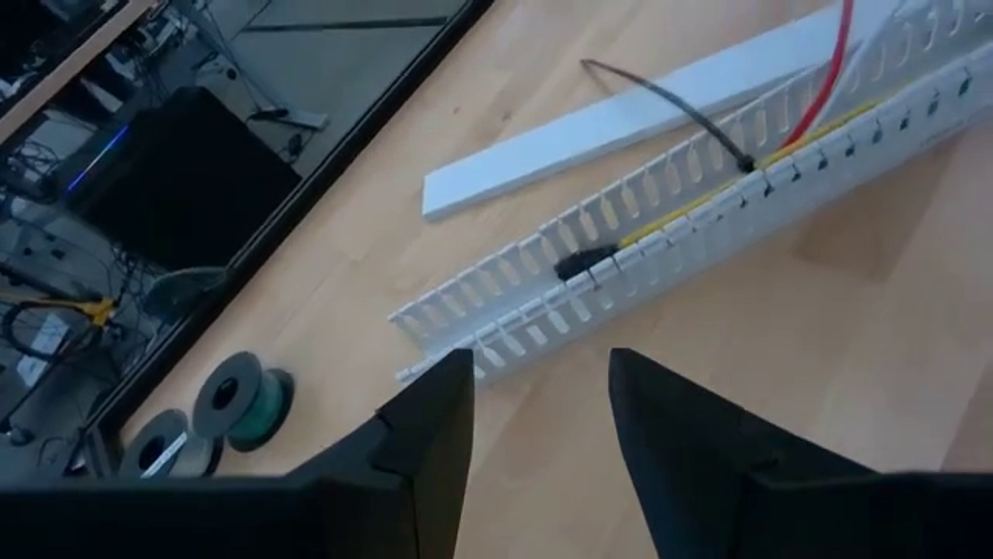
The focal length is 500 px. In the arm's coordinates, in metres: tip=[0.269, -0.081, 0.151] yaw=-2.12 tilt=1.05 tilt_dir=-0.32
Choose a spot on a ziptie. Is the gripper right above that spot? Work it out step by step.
Ziptie: pixel (694, 117)
Going straight down, the gripper lands at: (655, 521)
Gap right in the picture ≈ 0.075 m
Gap up in the picture ≈ 0.251 m
Picture right, in the arm's axes = (cos(yaw), sin(yaw)) = (cos(-2.12), sin(-2.12)) = (-0.522, -0.853)
Picture up, in the arm's axes = (-sin(yaw), cos(yaw)) = (0.853, -0.522)
Move = gap right × picture right + gap up × picture up = 0.075 × (-0.522, -0.853) + 0.251 × (0.853, -0.522) = (0.175, -0.195) m
Target = tip + move = (0.269, -0.081) + (0.175, -0.195) = (0.444, -0.276) m
Distance to move = √(0.175² + (-0.195)²) = 0.262 m
Lined up (within 0.02 m)? 0.262 ≥ 0.02, so no
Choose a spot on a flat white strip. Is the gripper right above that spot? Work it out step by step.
Flat white strip: pixel (622, 120)
Going straight down, the gripper lands at: (655, 521)
Gap right in the picture ≈ 0.029 m (as if seen from straight overhead; perspective puts the point's pixel left of the landing spot)
Gap up in the picture ≈ 0.280 m
Picture right, in the arm's axes = (cos(yaw), sin(yaw)) = (cos(-2.12), sin(-2.12)) = (-0.522, -0.853)
Picture up, in the arm's axes = (-sin(yaw), cos(yaw)) = (0.853, -0.522)
Move = gap right × picture right + gap up × picture up = 0.029 × (-0.522, -0.853) + 0.280 × (0.853, -0.522) = (0.224, -0.171) m
Target = tip + move = (0.269, -0.081) + (0.224, -0.171) = (0.493, -0.252) m
Distance to move = √(0.224² + (-0.171)²) = 0.282 m
Lined up (within 0.02 m)? 0.282 ≥ 0.02, so no
